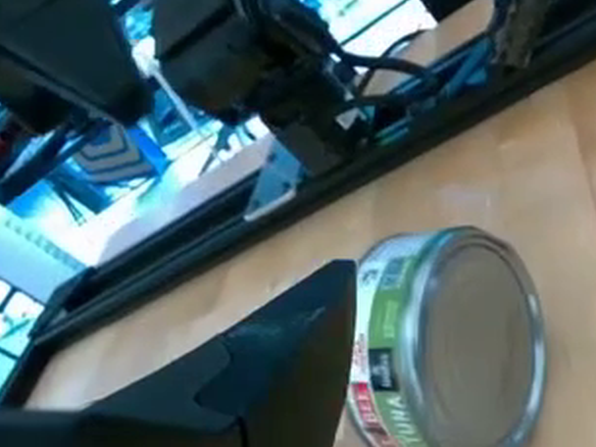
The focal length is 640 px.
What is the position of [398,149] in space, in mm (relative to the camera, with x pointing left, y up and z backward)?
(-67, 48, -412)

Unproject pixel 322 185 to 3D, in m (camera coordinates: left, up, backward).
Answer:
(-0.019, 0.027, -0.447)

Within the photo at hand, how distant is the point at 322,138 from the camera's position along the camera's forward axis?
430 mm

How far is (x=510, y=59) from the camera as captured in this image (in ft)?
1.14

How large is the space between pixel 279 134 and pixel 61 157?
1696 mm

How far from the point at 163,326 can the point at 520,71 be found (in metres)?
0.33

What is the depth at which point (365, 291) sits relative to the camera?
216 millimetres

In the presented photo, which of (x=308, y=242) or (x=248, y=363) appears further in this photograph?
(x=308, y=242)

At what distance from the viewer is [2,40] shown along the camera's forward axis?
0.639 ft

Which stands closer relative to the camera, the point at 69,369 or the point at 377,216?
the point at 377,216

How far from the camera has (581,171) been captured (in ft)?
0.96

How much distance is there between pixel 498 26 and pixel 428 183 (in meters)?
0.10

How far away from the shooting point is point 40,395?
1.967ft

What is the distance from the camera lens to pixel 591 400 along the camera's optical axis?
0.718 feet

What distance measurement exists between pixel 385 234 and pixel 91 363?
0.30 metres

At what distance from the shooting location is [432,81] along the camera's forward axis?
0.40 metres

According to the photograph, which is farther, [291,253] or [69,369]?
[69,369]

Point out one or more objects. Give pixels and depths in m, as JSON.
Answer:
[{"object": "can", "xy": [451, 347], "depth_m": 0.206}]
